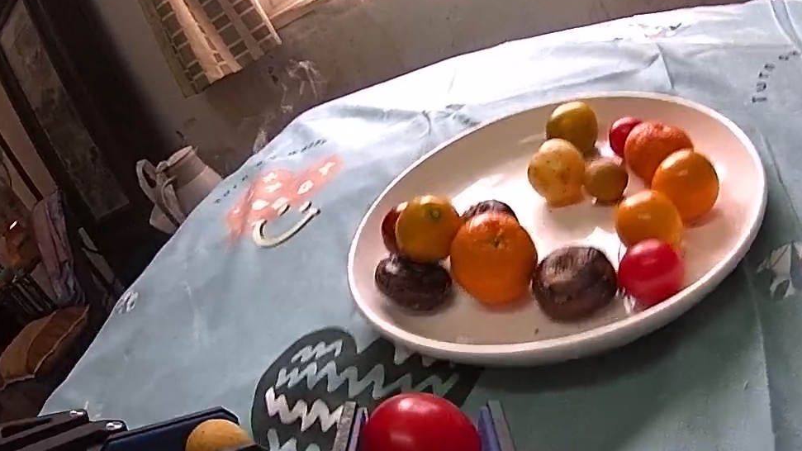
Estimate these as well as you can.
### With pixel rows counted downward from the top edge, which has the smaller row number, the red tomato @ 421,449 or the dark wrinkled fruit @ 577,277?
the dark wrinkled fruit

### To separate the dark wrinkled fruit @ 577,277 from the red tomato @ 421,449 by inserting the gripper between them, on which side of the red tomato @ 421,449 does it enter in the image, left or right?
right

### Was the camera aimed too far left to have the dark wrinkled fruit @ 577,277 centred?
yes

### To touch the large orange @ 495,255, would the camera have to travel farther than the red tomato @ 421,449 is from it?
yes

